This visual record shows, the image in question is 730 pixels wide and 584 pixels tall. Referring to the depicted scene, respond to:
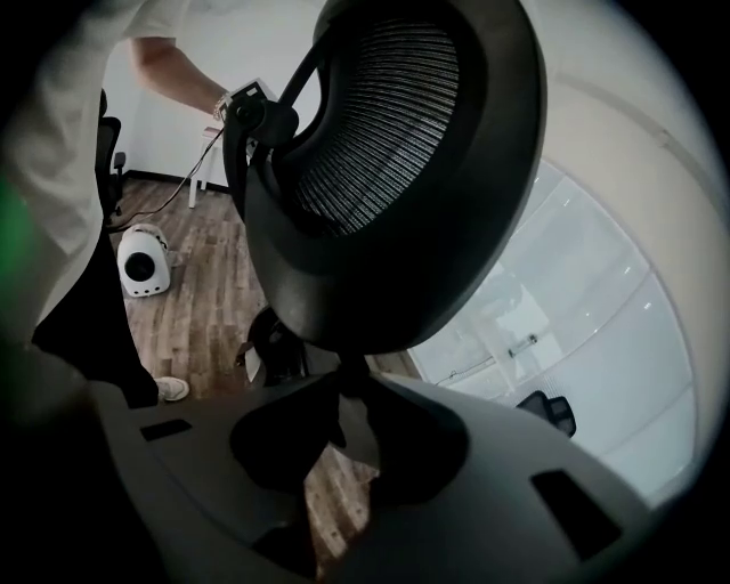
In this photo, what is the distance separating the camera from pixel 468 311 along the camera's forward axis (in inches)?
58.20

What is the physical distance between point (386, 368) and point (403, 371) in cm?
24.7

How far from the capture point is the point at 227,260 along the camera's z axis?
48.78 inches

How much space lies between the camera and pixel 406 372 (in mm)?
1704

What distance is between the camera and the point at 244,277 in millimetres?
1257

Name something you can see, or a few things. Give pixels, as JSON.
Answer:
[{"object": "backrest", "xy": [388, 184]}]

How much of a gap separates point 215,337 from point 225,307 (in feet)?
0.77

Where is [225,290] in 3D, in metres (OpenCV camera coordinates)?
(-1.025, -0.001, 1.081)

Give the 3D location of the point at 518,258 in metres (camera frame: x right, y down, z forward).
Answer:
(1.334, -0.276, 1.171)

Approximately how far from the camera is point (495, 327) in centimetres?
128.7

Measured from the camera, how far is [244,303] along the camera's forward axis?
112.6 cm

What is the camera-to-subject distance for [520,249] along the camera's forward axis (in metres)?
1.16

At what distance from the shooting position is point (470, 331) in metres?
1.45

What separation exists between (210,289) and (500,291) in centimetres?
232.5

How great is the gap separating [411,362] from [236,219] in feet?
8.45
